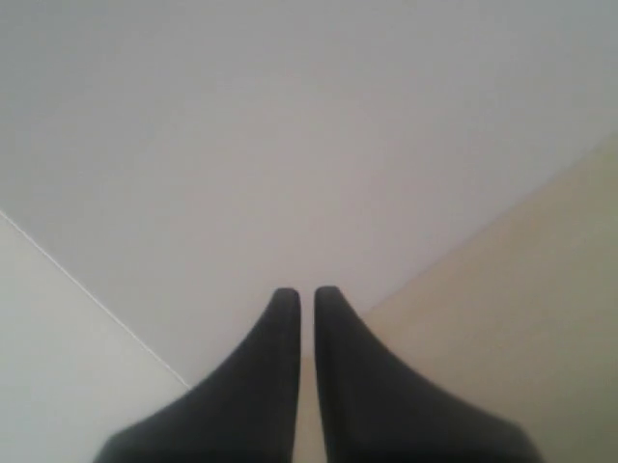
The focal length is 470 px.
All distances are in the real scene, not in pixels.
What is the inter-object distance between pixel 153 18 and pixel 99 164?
0.638ft

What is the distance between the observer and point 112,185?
0.628m

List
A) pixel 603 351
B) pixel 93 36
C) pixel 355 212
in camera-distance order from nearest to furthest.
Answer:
pixel 603 351 < pixel 93 36 < pixel 355 212

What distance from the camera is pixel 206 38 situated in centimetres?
56.8

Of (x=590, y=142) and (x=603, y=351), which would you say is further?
(x=590, y=142)

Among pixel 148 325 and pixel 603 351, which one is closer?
pixel 603 351

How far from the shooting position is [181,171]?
2.057 ft

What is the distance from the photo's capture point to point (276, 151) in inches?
24.81

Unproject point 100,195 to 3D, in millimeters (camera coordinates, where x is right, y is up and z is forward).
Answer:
(-273, 20, 633)

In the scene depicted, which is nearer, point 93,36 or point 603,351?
point 603,351

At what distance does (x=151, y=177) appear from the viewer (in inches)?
24.68

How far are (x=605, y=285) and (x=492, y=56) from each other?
305 millimetres

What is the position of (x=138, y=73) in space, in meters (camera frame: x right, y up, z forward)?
(-0.203, 0.164, 0.576)

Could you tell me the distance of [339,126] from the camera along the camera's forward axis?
62.4 cm

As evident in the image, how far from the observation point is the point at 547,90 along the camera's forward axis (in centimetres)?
61.6

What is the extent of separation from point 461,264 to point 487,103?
8.68 inches

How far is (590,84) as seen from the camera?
24.12 inches

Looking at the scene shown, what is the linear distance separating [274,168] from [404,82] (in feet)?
0.658

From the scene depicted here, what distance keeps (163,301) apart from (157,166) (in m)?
0.209

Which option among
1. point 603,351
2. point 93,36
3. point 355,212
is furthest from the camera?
point 355,212

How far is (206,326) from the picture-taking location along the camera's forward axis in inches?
28.55

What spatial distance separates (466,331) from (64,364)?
0.550 meters

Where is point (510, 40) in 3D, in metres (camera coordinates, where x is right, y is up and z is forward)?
(0.251, 0.210, 0.593)
